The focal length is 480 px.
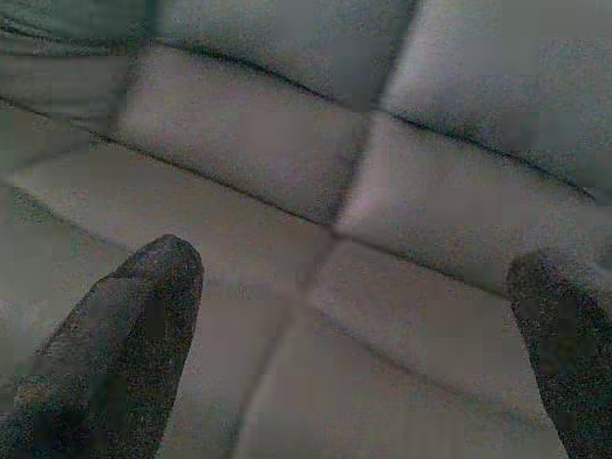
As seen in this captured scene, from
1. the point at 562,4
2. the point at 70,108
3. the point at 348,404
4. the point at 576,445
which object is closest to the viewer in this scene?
the point at 576,445

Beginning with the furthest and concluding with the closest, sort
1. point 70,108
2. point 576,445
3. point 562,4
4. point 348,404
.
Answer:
point 70,108, point 562,4, point 348,404, point 576,445

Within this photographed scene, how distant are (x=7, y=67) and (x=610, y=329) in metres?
1.219

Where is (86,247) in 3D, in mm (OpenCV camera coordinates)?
(-325, 27, 706)

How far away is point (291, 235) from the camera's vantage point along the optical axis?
0.900 m

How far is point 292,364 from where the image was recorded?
25.77 inches

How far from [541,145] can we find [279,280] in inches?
23.05

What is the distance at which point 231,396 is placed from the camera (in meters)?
0.602

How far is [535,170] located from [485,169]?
4.12 inches

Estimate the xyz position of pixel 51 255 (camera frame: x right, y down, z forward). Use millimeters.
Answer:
(-357, 37, 668)

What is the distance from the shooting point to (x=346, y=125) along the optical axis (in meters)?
0.986

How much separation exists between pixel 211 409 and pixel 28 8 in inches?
36.07

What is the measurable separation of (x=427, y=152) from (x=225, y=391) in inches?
24.17

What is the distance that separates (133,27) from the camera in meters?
1.031

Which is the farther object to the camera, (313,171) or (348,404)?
(313,171)

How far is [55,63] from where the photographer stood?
1.021 metres

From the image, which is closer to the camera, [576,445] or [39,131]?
[576,445]

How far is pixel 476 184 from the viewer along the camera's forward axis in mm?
943

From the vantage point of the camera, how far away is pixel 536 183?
0.948 meters

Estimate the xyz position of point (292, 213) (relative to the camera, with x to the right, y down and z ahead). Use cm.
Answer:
(-2.8, -3.3, 98.7)

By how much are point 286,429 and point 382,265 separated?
0.399m

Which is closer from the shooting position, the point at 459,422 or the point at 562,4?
the point at 459,422

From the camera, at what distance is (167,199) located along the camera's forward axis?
0.876 meters
